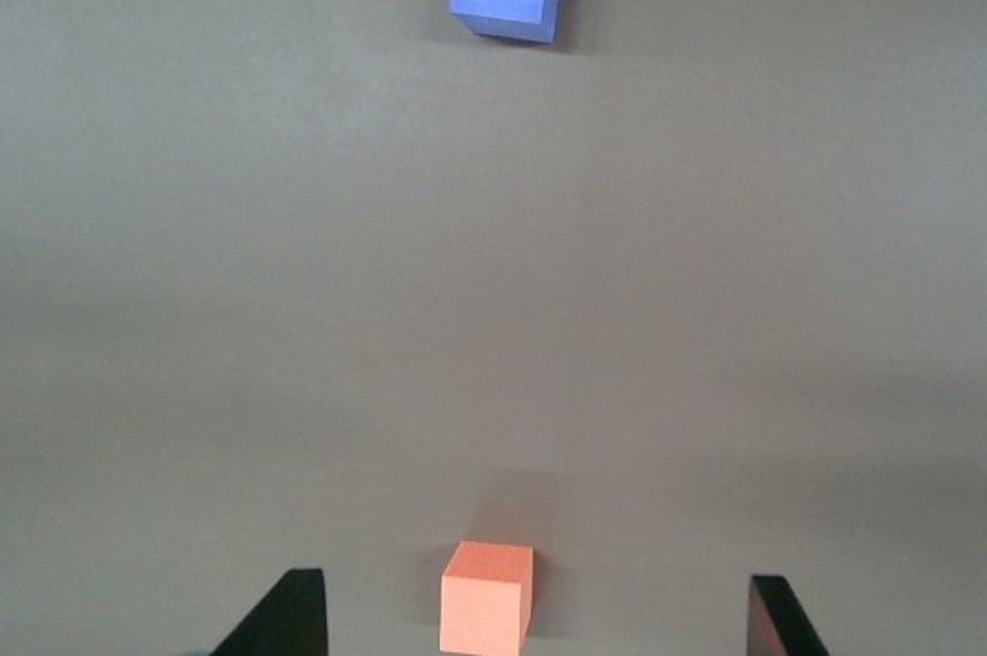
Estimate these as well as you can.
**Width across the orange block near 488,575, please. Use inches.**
2.7 in

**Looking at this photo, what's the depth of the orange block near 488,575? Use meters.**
0.542 m

